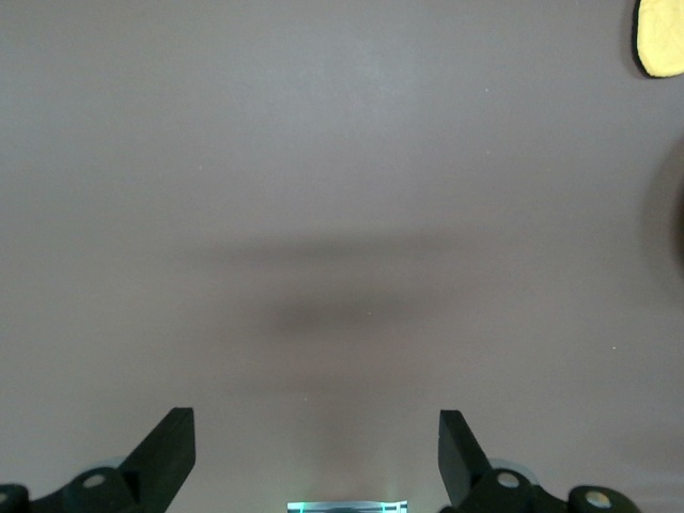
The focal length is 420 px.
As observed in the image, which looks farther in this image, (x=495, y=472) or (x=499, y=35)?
(x=499, y=35)

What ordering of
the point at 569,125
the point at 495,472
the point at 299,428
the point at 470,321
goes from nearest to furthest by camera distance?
the point at 495,472
the point at 569,125
the point at 470,321
the point at 299,428

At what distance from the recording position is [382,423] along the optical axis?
630 mm

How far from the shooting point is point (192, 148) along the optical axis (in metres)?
0.521

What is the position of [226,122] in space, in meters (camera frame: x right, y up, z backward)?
(-0.148, 0.173, -0.513)

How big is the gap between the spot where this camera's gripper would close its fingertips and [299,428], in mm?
508

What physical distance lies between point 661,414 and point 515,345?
0.266m

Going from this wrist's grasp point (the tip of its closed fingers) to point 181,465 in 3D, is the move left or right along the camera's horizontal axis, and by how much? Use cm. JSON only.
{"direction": "left", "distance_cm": 4.5}

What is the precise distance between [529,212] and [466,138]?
131 mm

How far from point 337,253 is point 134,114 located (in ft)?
1.011

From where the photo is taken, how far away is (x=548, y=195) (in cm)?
54.2

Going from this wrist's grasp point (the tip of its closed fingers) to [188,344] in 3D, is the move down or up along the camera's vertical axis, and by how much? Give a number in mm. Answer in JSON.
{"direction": "down", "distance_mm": 58}

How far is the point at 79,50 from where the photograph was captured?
0.490 metres

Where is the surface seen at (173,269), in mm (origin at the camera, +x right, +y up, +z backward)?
(-234, -12, -563)

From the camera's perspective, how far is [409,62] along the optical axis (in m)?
0.498

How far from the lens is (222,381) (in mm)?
608

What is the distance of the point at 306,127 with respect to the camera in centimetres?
51.5

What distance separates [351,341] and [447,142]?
29.9cm

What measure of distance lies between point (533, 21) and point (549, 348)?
0.434 meters

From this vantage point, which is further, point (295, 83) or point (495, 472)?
point (295, 83)

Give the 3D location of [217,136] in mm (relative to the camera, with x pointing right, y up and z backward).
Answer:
(-160, 157, -518)

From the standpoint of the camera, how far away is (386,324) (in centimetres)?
58.6

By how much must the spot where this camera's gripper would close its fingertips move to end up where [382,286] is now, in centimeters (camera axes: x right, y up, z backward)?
(6.1, 2.7, -40.7)

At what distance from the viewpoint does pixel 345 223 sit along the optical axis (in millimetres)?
547

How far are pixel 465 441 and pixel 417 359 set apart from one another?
0.491 metres

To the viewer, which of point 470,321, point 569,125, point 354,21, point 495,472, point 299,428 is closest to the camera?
point 495,472

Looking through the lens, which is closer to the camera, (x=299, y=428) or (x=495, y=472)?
(x=495, y=472)
